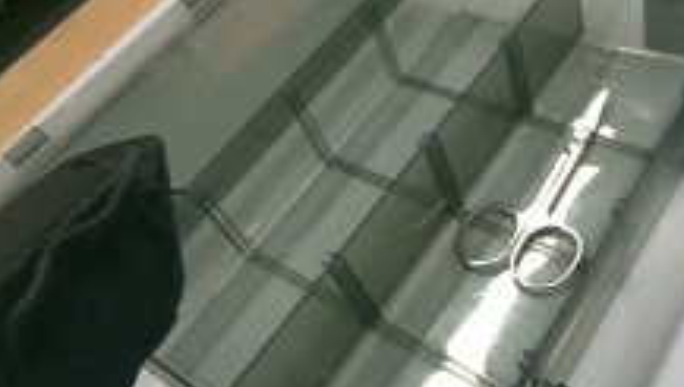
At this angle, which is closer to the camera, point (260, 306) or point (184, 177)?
point (260, 306)

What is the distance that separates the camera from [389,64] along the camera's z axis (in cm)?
28.6

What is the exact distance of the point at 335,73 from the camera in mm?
269

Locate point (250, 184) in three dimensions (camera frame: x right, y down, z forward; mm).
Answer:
(-32, -3, 255)

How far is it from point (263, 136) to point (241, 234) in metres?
0.036

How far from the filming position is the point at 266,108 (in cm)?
24.9

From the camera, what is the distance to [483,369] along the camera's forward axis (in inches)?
7.84

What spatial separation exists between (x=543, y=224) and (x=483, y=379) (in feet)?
0.181

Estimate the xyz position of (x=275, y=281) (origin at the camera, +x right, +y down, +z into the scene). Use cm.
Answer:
(-2.2, 3.1, 24.7)

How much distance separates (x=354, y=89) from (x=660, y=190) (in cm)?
13.0

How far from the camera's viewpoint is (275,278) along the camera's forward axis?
247 mm

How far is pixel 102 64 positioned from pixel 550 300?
294 millimetres

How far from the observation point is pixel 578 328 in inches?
6.78

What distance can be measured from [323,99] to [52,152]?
14.3cm

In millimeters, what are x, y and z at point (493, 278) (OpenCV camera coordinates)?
(49, 28, 216)

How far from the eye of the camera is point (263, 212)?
0.857 ft

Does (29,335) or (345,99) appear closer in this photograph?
(29,335)

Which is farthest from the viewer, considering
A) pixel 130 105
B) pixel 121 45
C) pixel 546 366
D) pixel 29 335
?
pixel 121 45

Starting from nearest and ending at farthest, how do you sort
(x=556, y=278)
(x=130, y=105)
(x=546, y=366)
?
(x=546, y=366) < (x=556, y=278) < (x=130, y=105)

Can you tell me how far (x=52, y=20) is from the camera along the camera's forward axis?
1.798m

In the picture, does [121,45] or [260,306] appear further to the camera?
[121,45]

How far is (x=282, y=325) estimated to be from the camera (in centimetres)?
18.6

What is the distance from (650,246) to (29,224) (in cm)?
18.2
